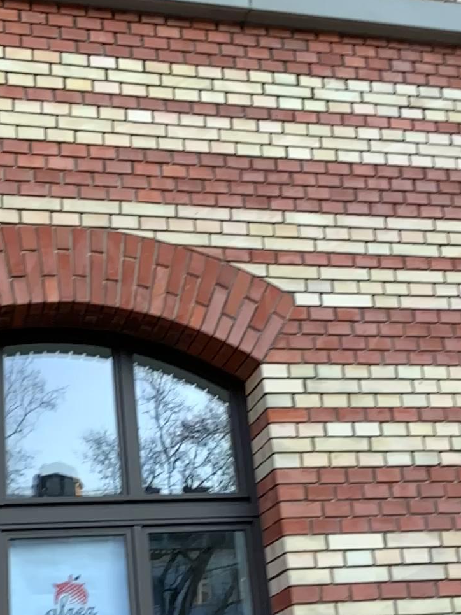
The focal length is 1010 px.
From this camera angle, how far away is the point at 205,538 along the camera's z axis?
169 inches

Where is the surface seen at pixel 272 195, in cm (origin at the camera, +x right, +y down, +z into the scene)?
(19, -52, 482)

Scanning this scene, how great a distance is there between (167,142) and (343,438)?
161 centimetres

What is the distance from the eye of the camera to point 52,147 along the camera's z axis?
4.59m

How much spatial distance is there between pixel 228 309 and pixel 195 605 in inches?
50.8

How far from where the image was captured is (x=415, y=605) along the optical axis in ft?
13.6

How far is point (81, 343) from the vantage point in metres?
4.45

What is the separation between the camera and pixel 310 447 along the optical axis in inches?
170

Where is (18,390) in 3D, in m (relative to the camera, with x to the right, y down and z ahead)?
(-0.91, 0.36, 4.33)

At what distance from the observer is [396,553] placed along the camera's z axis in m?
4.22

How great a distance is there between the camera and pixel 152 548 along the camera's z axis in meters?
4.20

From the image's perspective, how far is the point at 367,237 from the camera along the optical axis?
4.86m

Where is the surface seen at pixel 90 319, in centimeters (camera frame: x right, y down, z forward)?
(-60, 5, 435)

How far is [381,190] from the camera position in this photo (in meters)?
5.00
